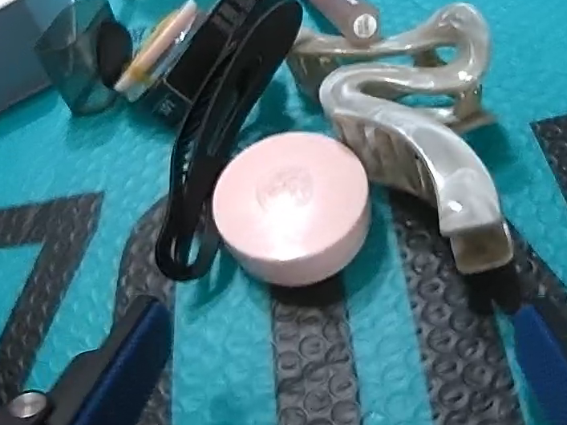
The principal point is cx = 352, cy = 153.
**If the camera's axes are x right, y down, z forward, what are the coordinates of the round pink compact relative to the camera, in mm?**
[-17, 12, 149]

